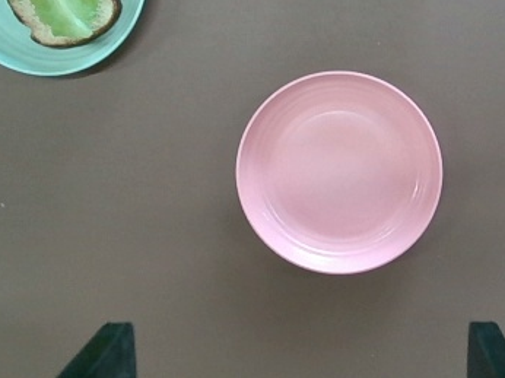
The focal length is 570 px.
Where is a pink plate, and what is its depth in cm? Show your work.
Pixel: (339, 158)
Opposite edges: (237, 172), (441, 172)
Span in pixels = 441 - 237 = 204 px
Real span: about 19.7 cm
Distance from the camera = focal length * real span / span in pixels = 570 * 19.7 / 204 = 55.0 cm
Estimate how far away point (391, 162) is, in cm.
56.4
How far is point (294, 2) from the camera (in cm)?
55.4
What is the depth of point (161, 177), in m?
0.573
